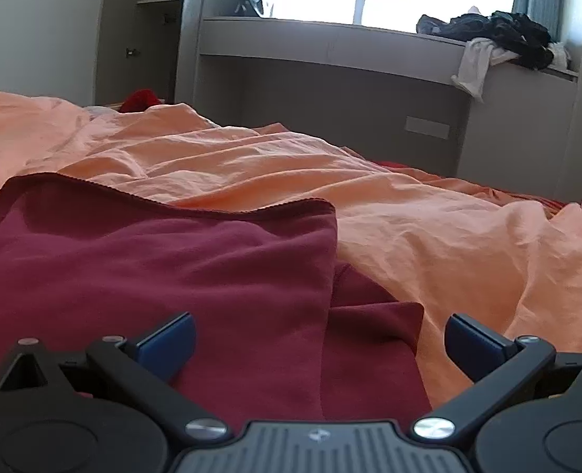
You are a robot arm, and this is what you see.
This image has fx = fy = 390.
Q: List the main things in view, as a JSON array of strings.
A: ["maroon garment", "orange bedcover", "black and white cloth items", "window", "grey ledge", "gripper"]
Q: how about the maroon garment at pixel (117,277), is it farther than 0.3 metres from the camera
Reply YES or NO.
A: NO
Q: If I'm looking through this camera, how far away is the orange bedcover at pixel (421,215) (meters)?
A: 0.37 metres
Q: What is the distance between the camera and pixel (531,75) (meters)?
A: 1.32 metres
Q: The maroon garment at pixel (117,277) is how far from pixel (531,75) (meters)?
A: 1.73 metres
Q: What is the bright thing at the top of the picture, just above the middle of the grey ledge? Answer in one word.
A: Window
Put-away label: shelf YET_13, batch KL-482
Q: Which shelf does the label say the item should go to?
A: Shelf YET_13
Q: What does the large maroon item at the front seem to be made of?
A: It seems to be made of soft fabric.
